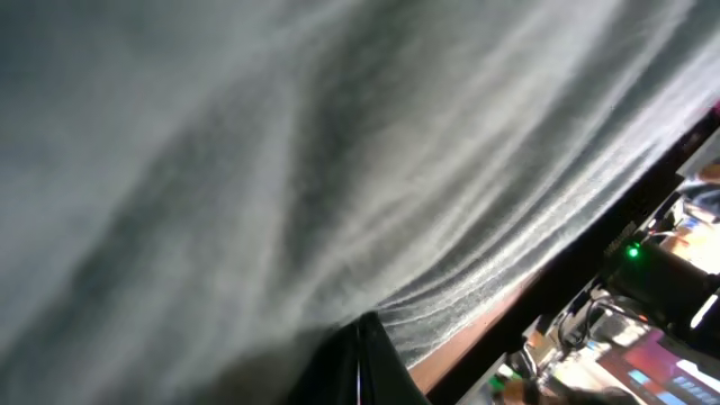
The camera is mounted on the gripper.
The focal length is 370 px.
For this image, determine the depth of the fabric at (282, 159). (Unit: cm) 7
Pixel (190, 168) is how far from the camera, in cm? 6
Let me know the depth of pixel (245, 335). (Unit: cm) 8
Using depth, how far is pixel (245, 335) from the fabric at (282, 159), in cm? 4
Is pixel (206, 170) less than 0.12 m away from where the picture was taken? Yes.
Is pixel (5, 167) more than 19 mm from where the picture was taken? Yes.
